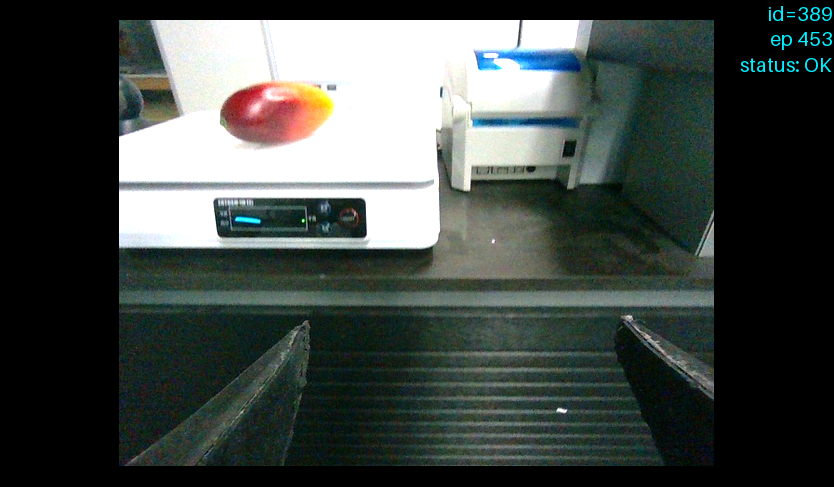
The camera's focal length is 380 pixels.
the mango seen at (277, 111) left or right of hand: left
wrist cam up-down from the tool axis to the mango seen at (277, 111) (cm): 0.7 up
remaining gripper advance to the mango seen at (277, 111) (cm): 29.5
